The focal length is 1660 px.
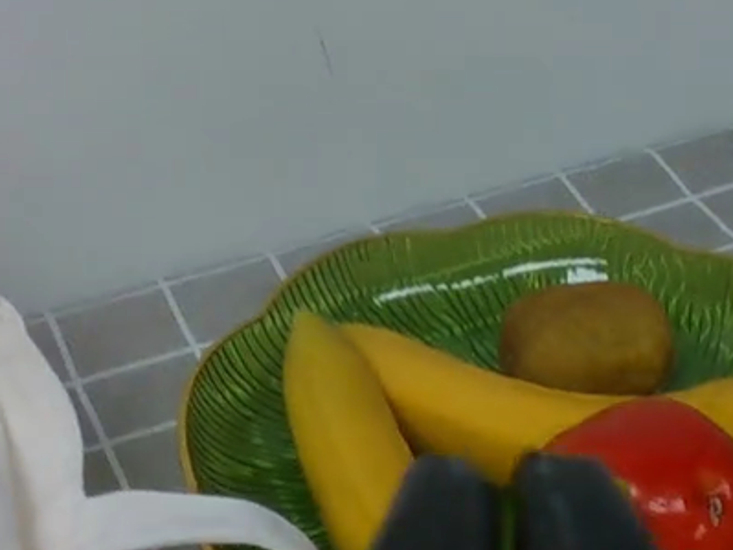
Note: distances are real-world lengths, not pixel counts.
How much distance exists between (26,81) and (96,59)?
28 millimetres

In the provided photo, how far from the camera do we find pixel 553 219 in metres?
0.672

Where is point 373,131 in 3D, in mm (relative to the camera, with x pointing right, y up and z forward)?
(3, 63, 728)

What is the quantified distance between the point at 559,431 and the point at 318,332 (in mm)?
95

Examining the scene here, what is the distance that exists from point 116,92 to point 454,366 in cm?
18.1

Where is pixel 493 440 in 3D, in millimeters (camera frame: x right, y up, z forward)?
(44, -57, 579)

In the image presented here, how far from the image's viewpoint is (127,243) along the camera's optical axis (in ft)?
2.332

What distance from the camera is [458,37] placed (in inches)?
28.18

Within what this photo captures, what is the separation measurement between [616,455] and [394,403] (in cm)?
11.6

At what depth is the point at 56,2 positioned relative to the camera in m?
0.633

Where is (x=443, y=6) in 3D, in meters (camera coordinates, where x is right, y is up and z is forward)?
(0.033, 0.115, 0.704)

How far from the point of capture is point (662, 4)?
752 millimetres

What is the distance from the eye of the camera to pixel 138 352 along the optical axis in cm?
67.7

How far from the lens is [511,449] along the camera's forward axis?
576 millimetres

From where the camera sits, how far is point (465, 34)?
2.354ft

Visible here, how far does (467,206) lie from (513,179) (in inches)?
1.36

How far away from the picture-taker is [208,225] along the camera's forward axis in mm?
722
